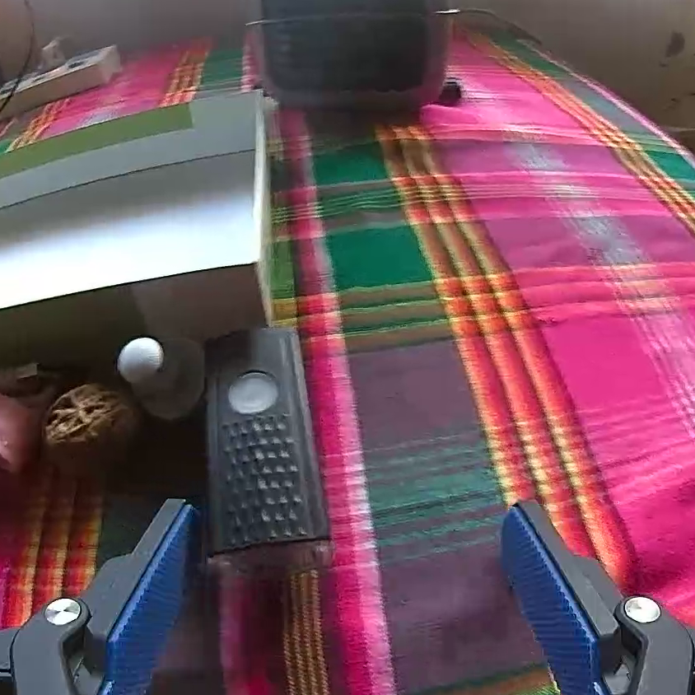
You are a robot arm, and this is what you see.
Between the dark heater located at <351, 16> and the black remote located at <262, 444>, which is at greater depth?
dark heater
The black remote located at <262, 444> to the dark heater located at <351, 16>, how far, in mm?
241
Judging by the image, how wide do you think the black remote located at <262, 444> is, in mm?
26
